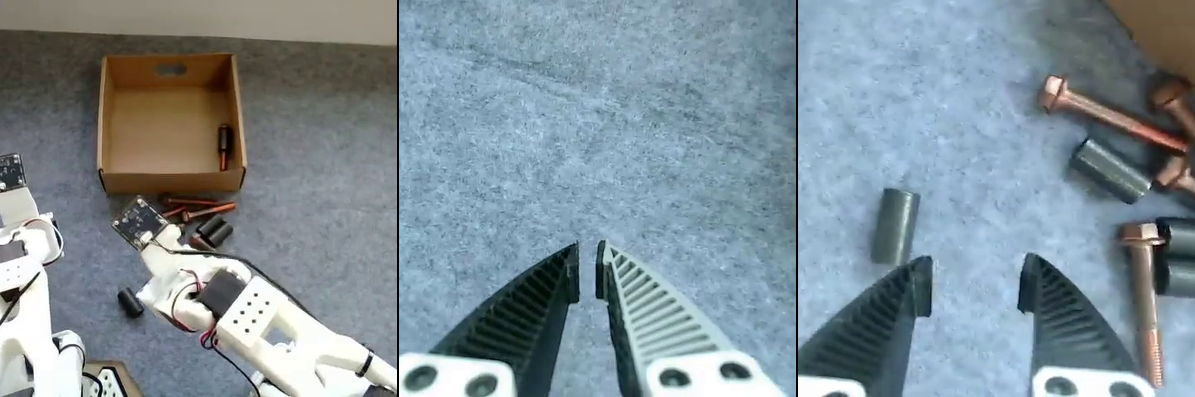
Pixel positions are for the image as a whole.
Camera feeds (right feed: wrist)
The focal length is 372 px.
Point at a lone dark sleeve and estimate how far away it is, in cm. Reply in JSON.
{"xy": [895, 225], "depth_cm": 17.7}
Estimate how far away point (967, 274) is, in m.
0.18
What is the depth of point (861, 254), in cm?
18.6
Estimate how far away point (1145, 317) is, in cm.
17.2
